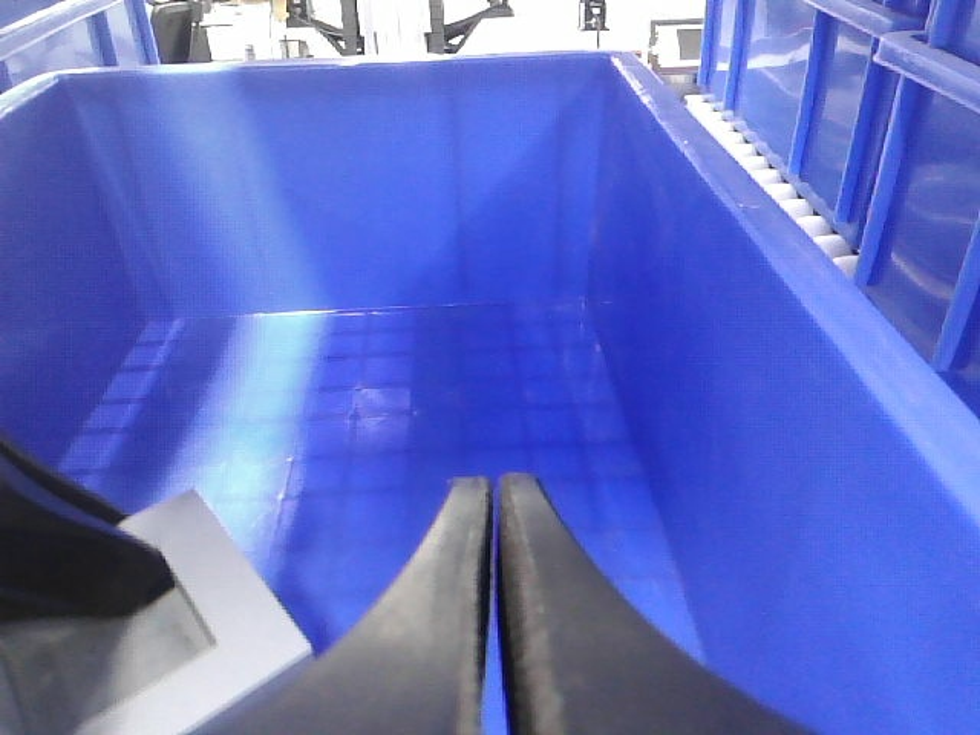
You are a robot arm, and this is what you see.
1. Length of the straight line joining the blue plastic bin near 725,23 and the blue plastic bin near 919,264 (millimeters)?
About 504 mm
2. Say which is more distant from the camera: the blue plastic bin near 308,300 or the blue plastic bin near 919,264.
The blue plastic bin near 308,300
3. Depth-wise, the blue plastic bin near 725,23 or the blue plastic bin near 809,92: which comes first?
The blue plastic bin near 809,92
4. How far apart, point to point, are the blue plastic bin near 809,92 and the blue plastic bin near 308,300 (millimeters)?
About 447 mm
